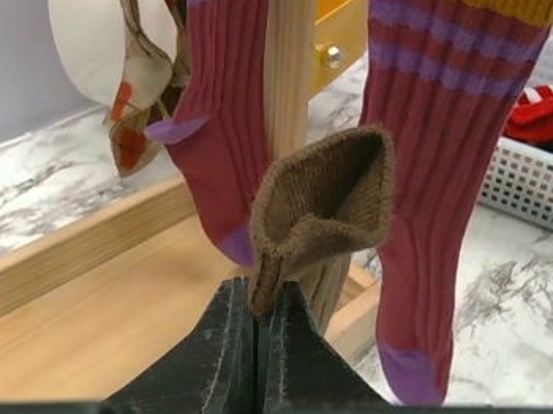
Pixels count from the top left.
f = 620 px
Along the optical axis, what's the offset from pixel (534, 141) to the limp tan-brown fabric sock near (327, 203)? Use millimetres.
-519 mm

